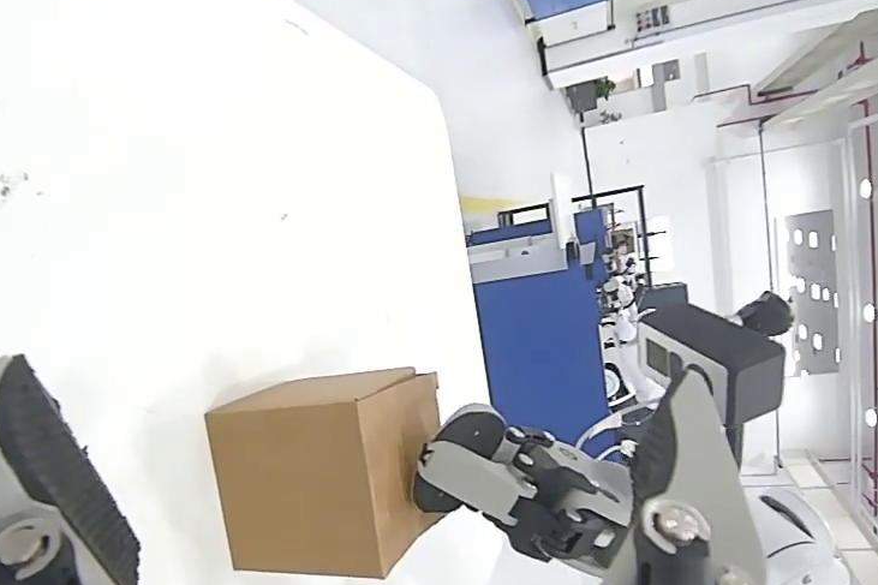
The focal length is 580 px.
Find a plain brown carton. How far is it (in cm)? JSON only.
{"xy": [311, 459], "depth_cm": 25.4}
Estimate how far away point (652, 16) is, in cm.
522.0
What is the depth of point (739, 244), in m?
6.43
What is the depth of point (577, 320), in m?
1.28
